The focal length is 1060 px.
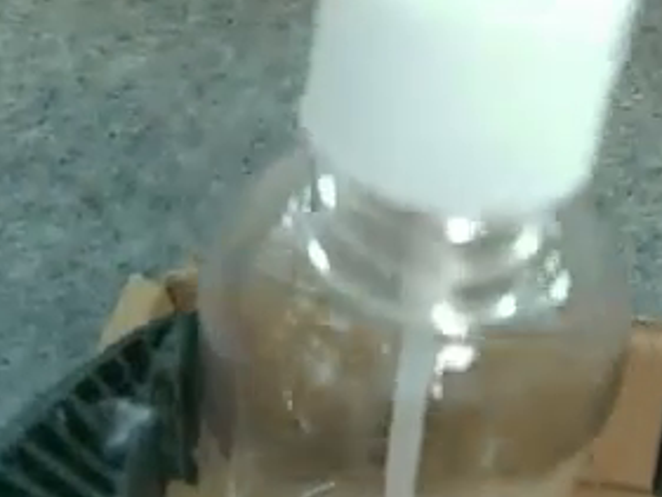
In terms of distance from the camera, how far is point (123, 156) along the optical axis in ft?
0.761

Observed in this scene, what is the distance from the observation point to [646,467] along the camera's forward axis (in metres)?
0.174

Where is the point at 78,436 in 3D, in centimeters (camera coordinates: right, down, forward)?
(-2.3, 1.7, 9.8)

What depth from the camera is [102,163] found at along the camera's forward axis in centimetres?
23.1

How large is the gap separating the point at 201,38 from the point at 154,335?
0.502ft

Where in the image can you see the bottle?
(420, 279)

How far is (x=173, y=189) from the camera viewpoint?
0.741ft

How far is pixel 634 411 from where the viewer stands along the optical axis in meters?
0.163

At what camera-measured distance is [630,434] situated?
0.551 ft

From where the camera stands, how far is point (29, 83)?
9.74 inches

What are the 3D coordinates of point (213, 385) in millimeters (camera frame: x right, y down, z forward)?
(-12, 14, 110)

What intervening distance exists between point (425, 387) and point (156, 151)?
0.147 meters

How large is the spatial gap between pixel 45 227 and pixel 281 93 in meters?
0.061

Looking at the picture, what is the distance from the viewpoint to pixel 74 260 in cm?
21.6
